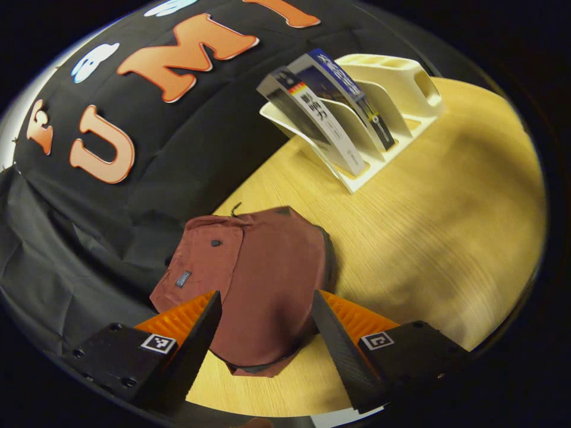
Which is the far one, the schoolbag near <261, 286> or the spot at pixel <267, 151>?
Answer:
the spot at pixel <267, 151>
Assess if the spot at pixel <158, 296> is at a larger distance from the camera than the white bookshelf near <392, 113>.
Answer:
yes
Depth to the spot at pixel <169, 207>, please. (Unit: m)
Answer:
0.640 meters
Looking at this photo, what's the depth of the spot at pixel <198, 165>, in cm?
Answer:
58.1 centimeters
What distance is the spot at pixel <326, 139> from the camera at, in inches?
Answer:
11.9 inches
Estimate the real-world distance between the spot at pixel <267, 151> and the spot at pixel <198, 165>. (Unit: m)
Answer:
0.252 meters
